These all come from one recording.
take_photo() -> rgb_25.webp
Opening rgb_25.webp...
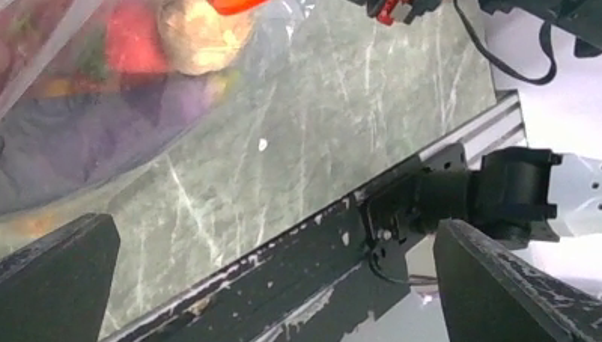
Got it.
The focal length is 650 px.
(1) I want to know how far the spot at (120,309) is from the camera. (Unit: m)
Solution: Depth: 0.412 m.
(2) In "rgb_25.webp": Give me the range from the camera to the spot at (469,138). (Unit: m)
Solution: Depth: 0.772 m.
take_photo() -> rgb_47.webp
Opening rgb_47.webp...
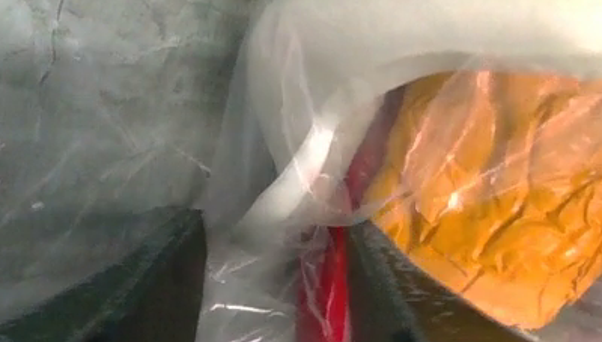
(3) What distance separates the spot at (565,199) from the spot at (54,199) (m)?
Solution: Somewhere around 0.113 m.
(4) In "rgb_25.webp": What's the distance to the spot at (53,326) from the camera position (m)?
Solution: I'd say 0.111 m.
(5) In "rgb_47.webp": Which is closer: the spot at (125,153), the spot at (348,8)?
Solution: Should be the spot at (348,8).
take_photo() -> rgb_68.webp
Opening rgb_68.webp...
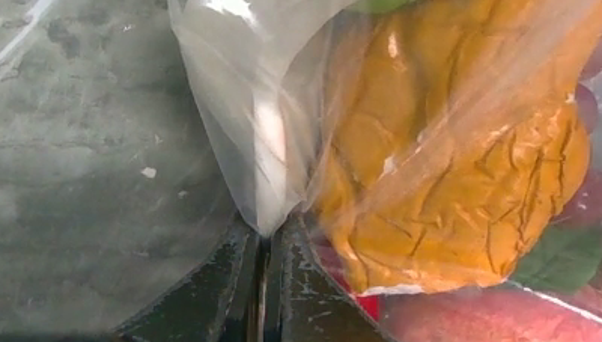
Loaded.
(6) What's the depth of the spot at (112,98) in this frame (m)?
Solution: Maybe 0.155 m.
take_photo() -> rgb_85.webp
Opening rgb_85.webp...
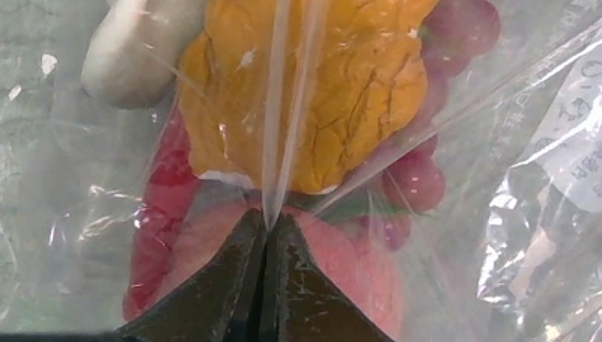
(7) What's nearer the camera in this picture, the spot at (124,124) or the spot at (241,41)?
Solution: The closer one is the spot at (241,41).
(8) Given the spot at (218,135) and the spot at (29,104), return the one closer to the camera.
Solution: That's the spot at (218,135).
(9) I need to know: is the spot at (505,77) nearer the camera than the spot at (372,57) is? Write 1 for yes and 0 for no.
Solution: 0
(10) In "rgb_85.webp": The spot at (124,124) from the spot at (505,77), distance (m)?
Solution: Looks like 0.136 m.
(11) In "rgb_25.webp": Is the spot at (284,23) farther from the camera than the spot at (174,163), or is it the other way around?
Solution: My answer is the spot at (284,23).
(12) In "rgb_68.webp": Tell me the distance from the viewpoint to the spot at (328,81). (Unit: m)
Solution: Estimated at 0.142 m.
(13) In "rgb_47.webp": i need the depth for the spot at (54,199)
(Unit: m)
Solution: About 0.140 m.
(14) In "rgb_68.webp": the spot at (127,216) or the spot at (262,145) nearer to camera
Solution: The nearer one is the spot at (262,145).
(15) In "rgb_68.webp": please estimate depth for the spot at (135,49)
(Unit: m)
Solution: 0.155 m from the camera.
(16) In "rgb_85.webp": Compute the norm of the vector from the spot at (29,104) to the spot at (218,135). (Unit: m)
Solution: Best guess: 0.066 m.
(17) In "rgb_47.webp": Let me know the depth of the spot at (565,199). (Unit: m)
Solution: 0.147 m from the camera.
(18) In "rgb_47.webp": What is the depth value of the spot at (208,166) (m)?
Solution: Depth: 0.157 m.
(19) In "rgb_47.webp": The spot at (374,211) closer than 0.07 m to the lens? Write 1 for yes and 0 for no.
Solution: 0
